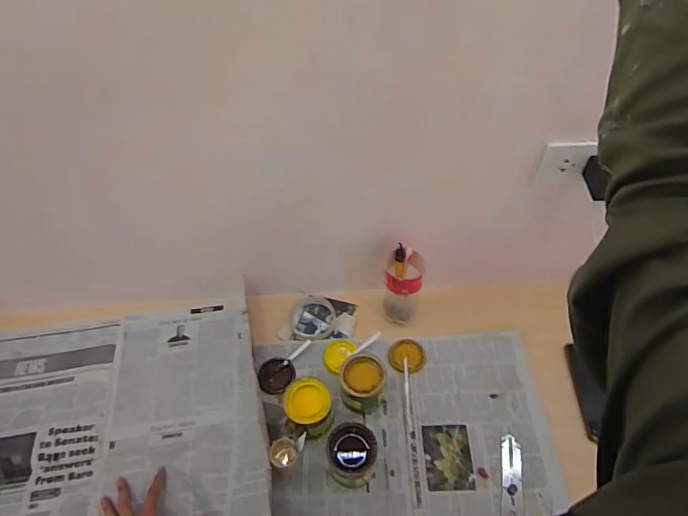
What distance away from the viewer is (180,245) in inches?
31.51

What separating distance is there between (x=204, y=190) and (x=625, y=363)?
609 millimetres

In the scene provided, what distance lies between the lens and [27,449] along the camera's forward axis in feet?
2.499

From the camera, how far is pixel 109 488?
73.1 centimetres

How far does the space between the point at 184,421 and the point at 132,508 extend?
139 mm

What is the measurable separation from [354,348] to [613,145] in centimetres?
61.6

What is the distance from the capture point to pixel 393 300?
84.2 cm

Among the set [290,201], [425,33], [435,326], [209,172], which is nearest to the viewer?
[425,33]

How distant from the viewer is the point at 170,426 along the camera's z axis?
0.789 m

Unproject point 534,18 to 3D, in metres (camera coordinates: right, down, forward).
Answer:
(0.213, -0.269, 0.547)

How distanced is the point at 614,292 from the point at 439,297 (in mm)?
576

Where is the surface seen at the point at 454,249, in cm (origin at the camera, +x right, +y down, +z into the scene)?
(18.5, -1.4, 81.8)

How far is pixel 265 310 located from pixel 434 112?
1.499 ft

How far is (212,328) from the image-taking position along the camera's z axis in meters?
0.885

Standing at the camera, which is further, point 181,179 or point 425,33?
point 181,179

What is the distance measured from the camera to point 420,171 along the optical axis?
0.748 m

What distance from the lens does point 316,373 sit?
834 millimetres

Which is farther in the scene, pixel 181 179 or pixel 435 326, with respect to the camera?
pixel 435 326

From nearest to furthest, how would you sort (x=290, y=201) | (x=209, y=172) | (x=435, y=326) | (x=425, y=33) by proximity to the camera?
1. (x=425, y=33)
2. (x=209, y=172)
3. (x=290, y=201)
4. (x=435, y=326)

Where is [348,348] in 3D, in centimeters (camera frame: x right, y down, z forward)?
(0.8, 15.8, 85.3)

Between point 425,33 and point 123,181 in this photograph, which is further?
point 123,181

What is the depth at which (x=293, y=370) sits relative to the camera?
83.3 centimetres

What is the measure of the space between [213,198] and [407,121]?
1.016ft
